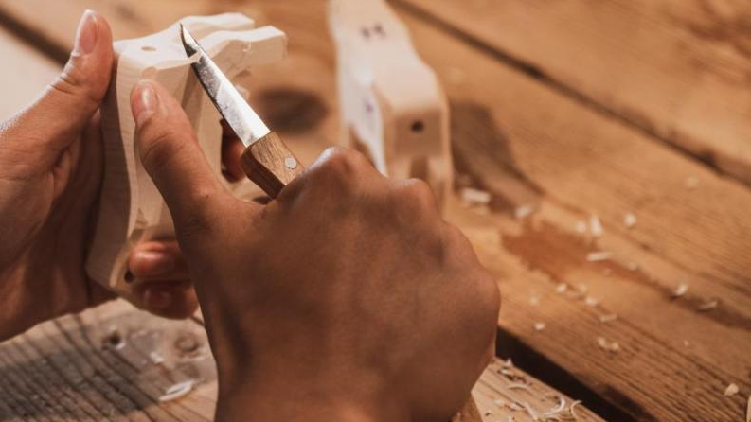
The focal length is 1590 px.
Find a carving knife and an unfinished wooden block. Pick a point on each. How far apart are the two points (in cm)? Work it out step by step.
Carving knife: at (285, 169), depth: about 50.1 cm
Unfinished wooden block: at (122, 158), depth: about 54.0 cm
Difference across the image: about 5.3 cm
Depth difference = 54.0 - 50.1 = 3.9 cm
Straight-line distance = sqrt(difference across the image^2 + depth difference^2) = sqrt(5.3^2 + 3.9^2) = 6.6 cm
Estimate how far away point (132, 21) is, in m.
0.709
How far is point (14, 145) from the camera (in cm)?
52.7
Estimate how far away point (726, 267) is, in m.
0.585
